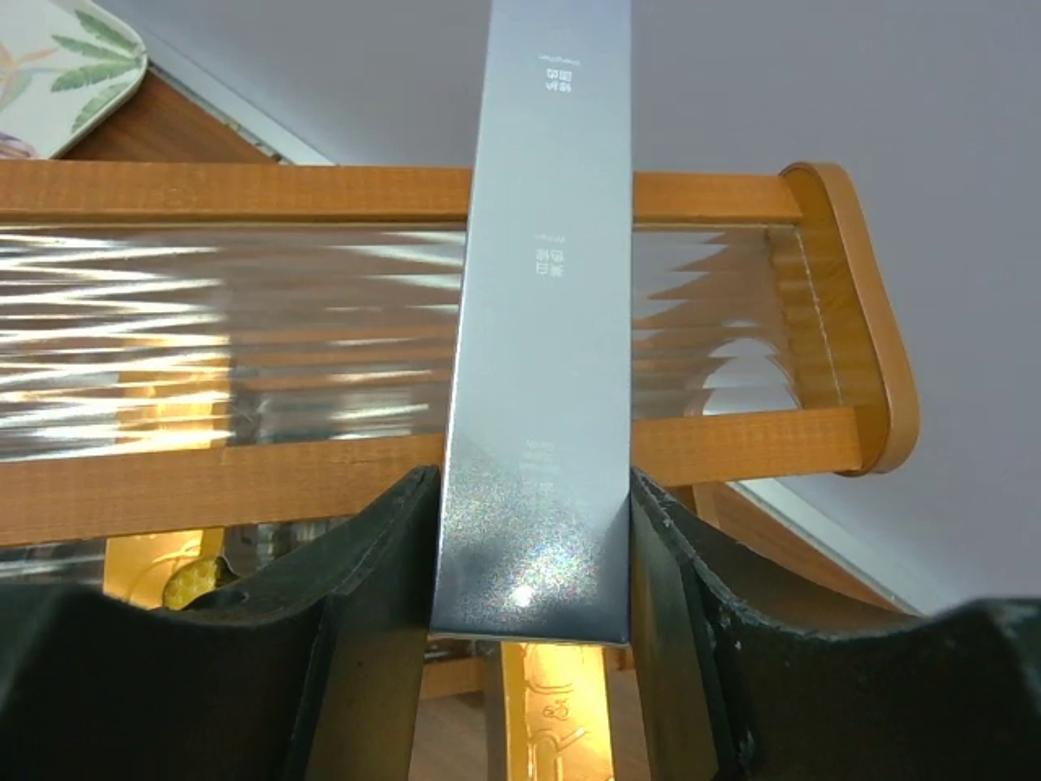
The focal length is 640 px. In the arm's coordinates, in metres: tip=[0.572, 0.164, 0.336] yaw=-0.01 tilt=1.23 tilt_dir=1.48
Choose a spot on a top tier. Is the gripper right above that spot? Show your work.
Top tier: at (246, 349)
Spot straight below the gripper: (527, 477)
Offset right in the image: about -0.073 m
Offset up in the image: about 0.038 m
Image right, in the arm's axes = (cos(yaw), sin(yaw)) = (cos(-0.01), sin(-0.01)) = (1.000, -0.010)
Image up, in the arm's axes = (-sin(yaw), cos(yaw)) = (0.010, 1.000)
Move = offset right * image right + offset up * image up = -0.073 * (1.000, -0.010) + 0.038 * (0.010, 1.000) = (-0.073, 0.039) m
Target = tip + move = (0.572, 0.164) + (-0.073, 0.039) = (0.499, 0.203) m
Length of the move = sqrt((-0.073)^2 + 0.039^2) = 0.083 m
Lined up (within 0.02 m)? 0.083 >= 0.02, so no
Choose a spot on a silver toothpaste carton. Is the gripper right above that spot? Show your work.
Silver toothpaste carton: at (545, 311)
Spot straight below the gripper: (527, 477)
Offset right in the image: about 0.000 m
Offset up in the image: about 0.034 m
Image right, in the arm's axes = (cos(yaw), sin(yaw)) = (cos(-0.01), sin(-0.01)) = (1.000, -0.010)
Image up, in the arm's axes = (-sin(yaw), cos(yaw)) = (0.010, 1.000)
Move = offset right * image right + offset up * image up = 0.000 * (1.000, -0.010) + 0.034 * (0.010, 1.000) = (0.000, 0.034) m
Target = tip + move = (0.572, 0.164) + (0.000, 0.034) = (0.572, 0.198) m
Length of the move = sqrt(0.000^2 + 0.034^2) = 0.034 m
Lined up (within 0.02 m)? 0.034 >= 0.02, so no
